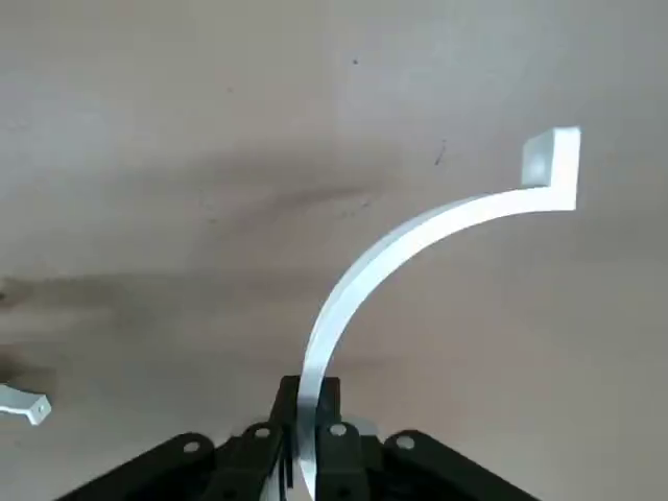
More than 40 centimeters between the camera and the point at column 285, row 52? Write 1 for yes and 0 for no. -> 0
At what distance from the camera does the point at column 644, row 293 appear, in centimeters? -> 36.4 centimeters
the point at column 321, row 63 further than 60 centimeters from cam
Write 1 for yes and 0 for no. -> 0
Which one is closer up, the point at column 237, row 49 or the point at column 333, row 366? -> the point at column 237, row 49
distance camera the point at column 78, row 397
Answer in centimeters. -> 41.7 centimeters
